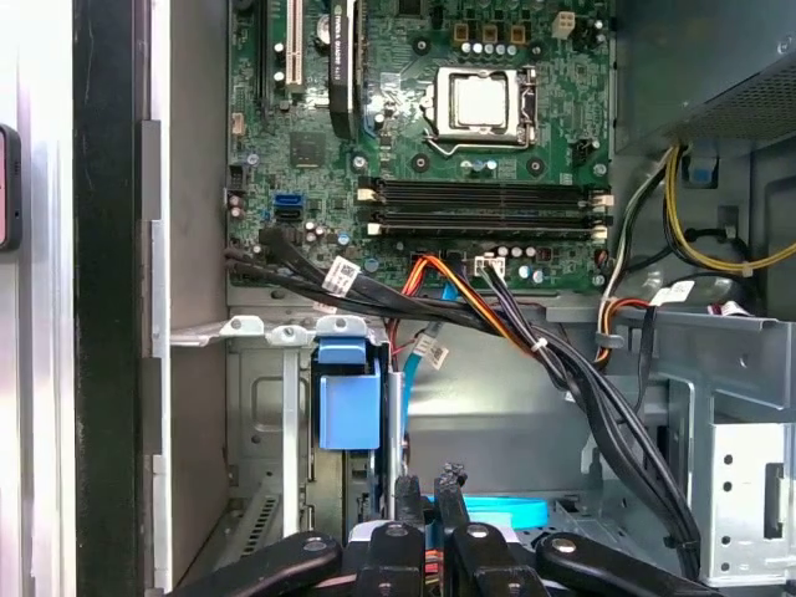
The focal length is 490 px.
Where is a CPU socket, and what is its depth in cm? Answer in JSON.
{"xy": [470, 105], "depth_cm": 31.2}
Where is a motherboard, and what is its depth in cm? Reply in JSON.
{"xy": [404, 129], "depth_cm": 31.4}
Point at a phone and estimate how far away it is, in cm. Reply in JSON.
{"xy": [9, 139], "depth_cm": 30.1}
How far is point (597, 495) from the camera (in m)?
0.339
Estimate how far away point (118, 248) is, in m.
0.151
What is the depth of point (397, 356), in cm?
28.3
